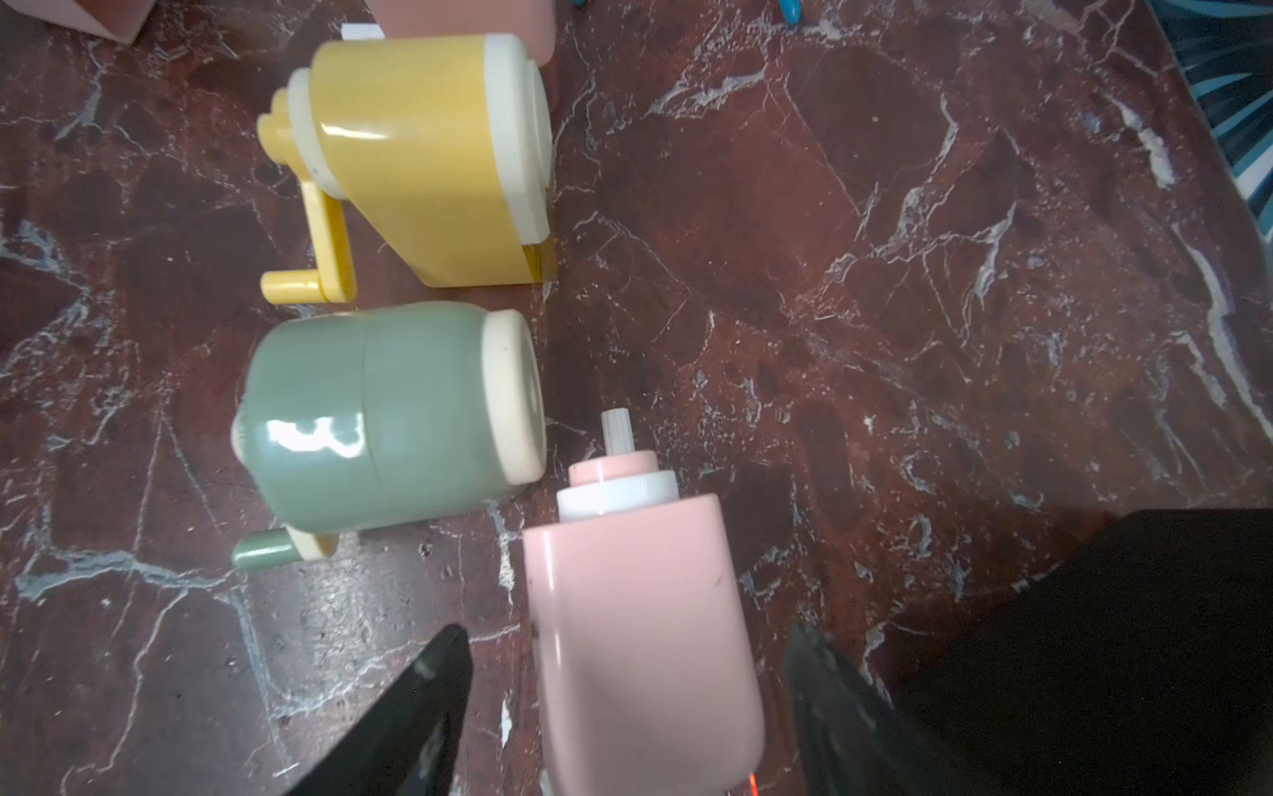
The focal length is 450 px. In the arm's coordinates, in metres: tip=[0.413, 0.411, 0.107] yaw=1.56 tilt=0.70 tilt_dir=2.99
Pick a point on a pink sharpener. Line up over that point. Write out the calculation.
Pink sharpener: pixel (640, 572)
Going straight down, the gripper lands at: (623, 633)
Offset right in the picture ≈ 0.004 m
Offset up in the picture ≈ 0.012 m
Picture right, in the arm's axes = (cos(yaw), sin(yaw)) = (cos(1.56), sin(1.56)) = (0.011, 1.000)
Picture up, in the arm's axes = (-sin(yaw), cos(yaw)) = (-1.000, 0.011)
Move = offset right · picture right + offset up · picture up = 0.004 · (0.011, 1.000) + 0.012 · (-1.000, 0.011) = (-0.012, 0.004) m
New position = tip + move = (0.413, 0.411) + (-0.012, 0.004) = (0.401, 0.415) m
Length of the move = √((-0.012)² + 0.004²) = 0.013 m
Lined up to begin with (within 0.02 m)? 0.013 < 0.02, so yes
